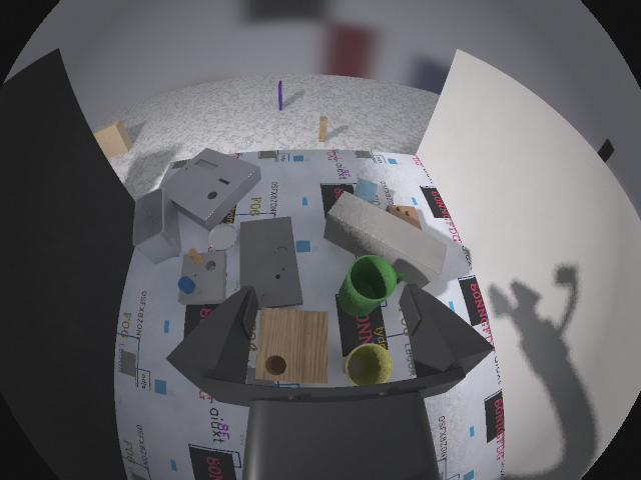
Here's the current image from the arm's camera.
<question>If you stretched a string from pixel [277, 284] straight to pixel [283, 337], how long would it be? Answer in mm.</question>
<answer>113 millimetres</answer>
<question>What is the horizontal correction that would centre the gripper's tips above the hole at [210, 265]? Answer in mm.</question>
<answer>237 millimetres</answer>
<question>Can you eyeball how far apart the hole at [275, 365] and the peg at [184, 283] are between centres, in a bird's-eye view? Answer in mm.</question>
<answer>221 millimetres</answer>
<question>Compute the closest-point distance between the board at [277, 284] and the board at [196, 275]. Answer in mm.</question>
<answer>31 millimetres</answer>
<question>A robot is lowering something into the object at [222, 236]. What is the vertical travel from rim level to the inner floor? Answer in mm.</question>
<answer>8 millimetres</answer>
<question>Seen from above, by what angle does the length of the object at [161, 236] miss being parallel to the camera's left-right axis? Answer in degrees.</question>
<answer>63°</answer>
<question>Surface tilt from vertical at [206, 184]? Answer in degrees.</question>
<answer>90°</answer>
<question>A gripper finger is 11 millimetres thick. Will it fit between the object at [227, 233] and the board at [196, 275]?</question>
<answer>No</answer>
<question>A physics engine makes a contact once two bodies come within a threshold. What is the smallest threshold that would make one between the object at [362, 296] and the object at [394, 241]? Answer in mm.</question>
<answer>26 millimetres</answer>
